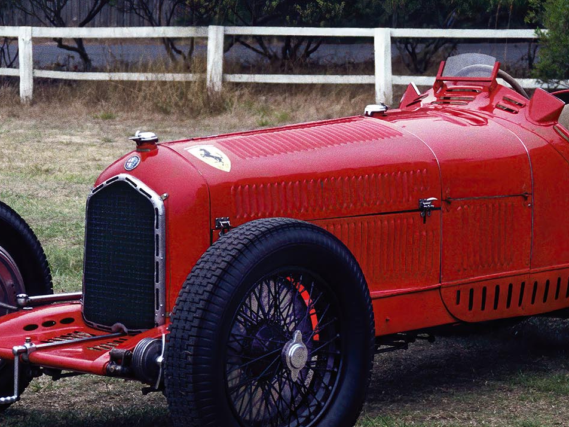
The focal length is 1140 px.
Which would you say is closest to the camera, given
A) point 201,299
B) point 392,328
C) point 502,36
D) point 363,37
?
point 201,299

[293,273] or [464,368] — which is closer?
[293,273]

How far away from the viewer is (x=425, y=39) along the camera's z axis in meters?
17.5

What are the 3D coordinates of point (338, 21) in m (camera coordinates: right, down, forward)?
(0.85, -3.02, 17.85)

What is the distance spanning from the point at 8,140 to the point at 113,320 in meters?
9.30

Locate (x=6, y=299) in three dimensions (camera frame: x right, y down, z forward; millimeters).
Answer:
(-1173, 364, 4840)

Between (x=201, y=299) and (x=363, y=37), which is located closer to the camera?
(x=201, y=299)

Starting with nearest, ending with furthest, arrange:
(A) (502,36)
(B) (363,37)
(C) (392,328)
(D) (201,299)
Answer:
(D) (201,299), (C) (392,328), (A) (502,36), (B) (363,37)

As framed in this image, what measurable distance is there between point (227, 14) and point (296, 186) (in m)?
14.1

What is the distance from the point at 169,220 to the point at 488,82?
2.03m

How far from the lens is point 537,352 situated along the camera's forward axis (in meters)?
5.87

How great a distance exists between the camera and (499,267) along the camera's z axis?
5.08 meters

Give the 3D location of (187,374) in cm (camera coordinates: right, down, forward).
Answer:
(-31, 51, 363)

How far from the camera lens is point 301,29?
15.8 m

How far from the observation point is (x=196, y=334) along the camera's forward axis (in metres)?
3.66

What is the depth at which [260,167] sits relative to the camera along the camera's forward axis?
14.5 ft

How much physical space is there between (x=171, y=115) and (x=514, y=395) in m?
10.6

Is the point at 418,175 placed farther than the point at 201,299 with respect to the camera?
Yes

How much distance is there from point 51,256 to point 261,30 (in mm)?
9103

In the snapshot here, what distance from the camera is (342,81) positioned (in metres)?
15.4

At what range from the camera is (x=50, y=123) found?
14.9 meters

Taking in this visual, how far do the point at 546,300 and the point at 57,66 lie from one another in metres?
14.2

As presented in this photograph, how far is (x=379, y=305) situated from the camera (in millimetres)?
4653
